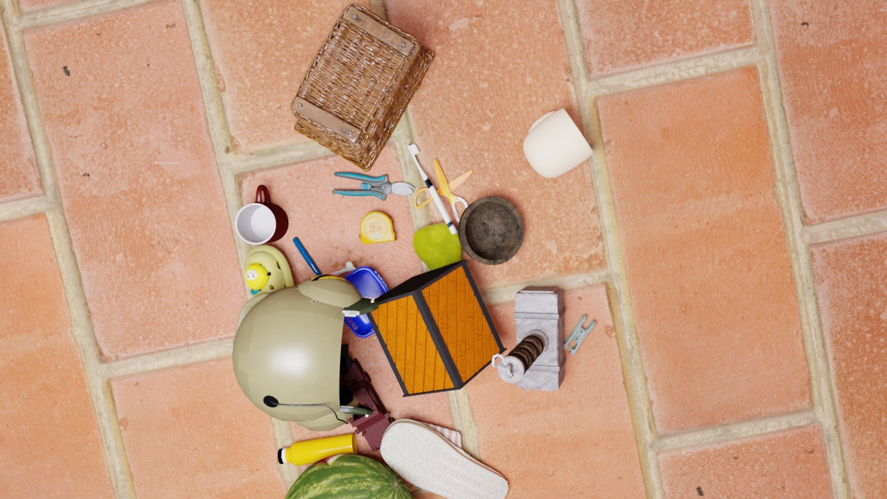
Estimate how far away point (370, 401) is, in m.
1.139
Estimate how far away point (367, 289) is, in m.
1.129
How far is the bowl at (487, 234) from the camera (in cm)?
113.8
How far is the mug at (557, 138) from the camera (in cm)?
111.3
